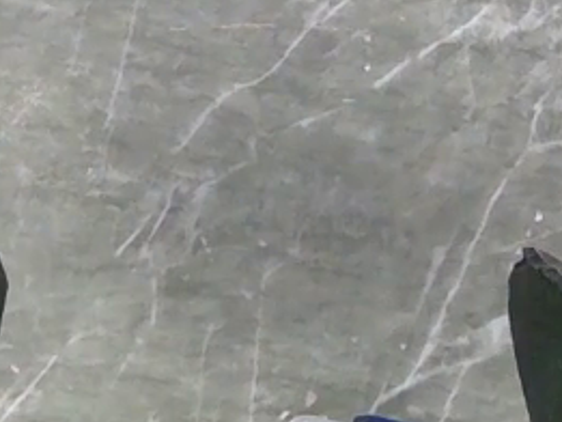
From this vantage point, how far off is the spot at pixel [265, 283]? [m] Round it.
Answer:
0.42
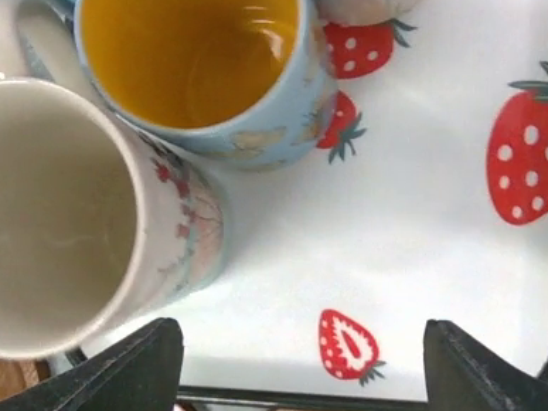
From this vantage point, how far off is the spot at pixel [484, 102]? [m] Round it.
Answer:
0.31
